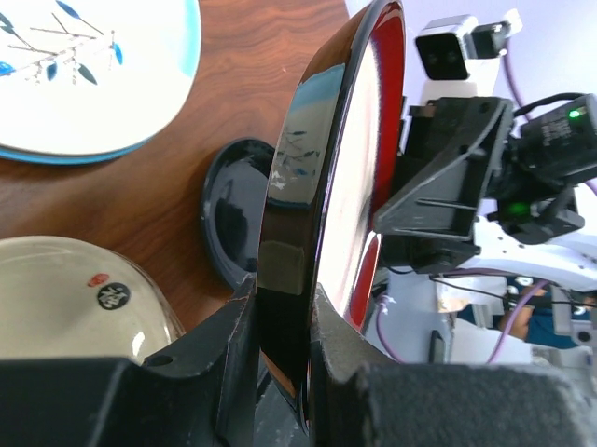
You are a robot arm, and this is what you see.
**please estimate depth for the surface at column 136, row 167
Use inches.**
9.7

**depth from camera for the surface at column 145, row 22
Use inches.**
8.9

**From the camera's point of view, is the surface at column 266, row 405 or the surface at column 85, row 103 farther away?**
surface at column 266, row 405

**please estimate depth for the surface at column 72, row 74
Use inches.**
7.5

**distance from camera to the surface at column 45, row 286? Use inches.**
6.9

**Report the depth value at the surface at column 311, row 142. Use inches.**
4.2

